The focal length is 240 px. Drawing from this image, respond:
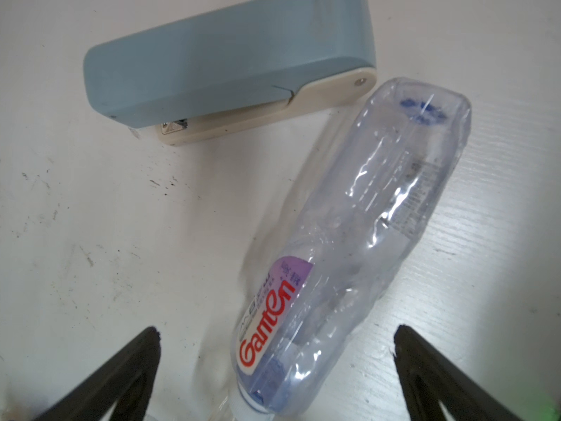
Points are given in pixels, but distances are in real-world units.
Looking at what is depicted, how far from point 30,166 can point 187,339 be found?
237 millimetres

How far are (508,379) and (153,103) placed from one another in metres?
0.243

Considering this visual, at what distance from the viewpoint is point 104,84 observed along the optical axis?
119 mm

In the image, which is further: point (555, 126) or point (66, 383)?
point (66, 383)

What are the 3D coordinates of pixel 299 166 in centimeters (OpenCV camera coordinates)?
(1.3, -3.0, 16.7)

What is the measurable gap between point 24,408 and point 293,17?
0.417 m

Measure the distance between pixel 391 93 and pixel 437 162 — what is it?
0.037 m

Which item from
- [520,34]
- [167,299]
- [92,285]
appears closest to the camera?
[520,34]

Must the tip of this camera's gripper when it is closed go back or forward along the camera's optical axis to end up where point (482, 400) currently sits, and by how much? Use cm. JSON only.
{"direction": "back", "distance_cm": 3.5}

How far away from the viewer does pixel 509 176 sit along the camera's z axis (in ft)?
0.449

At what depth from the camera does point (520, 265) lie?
0.448 ft

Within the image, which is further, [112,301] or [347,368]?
[112,301]

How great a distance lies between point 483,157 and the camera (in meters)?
0.140

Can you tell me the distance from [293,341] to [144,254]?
6.23 inches

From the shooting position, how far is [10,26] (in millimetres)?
243

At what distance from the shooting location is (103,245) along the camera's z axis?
0.714 feet

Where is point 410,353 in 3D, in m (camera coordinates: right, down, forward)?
(0.047, 0.049, 0.088)

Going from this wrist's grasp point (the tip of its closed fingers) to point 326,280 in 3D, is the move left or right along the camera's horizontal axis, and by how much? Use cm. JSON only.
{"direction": "right", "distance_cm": 2.3}

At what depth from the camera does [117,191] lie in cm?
21.2

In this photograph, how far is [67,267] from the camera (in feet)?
0.757

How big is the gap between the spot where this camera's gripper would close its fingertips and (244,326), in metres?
0.037

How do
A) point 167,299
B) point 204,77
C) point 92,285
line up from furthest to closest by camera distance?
point 92,285
point 167,299
point 204,77

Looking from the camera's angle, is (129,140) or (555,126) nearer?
(555,126)

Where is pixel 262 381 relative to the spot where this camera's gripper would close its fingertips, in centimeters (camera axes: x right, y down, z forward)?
(-0.7, 2.8, 1.8)

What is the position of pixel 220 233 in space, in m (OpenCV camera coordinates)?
(-0.048, 0.017, 0.186)

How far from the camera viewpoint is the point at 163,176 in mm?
197

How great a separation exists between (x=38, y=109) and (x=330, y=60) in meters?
0.302
